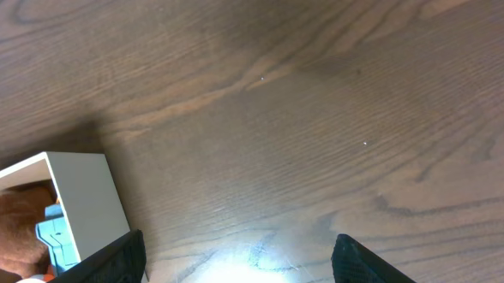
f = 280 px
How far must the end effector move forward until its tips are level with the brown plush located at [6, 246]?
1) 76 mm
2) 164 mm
2) 164 mm
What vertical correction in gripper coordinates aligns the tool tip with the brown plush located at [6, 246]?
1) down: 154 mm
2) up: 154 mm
1) down: 154 mm
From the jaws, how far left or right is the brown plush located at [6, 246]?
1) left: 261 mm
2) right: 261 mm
1) left: 261 mm
